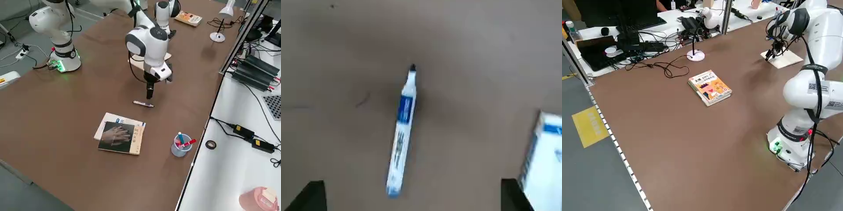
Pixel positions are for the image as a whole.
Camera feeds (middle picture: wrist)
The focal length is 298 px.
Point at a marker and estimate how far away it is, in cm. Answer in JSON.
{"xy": [402, 136], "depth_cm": 29.5}
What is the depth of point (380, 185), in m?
0.313
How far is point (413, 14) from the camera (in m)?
0.289
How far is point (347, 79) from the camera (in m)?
0.299
